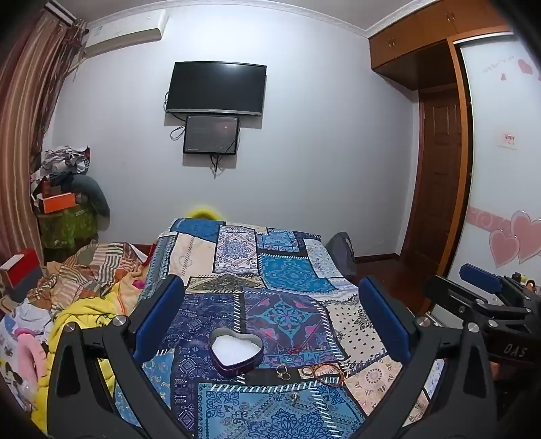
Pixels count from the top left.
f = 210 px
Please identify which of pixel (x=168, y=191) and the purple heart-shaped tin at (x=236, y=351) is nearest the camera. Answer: The purple heart-shaped tin at (x=236, y=351)
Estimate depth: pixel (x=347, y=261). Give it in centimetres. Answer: 159.8 cm
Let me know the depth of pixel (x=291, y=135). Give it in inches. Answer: 61.3 in
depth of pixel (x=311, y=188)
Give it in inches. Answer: 67.4 in
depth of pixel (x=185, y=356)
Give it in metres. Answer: 0.287 m
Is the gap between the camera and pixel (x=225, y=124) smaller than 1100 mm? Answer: No
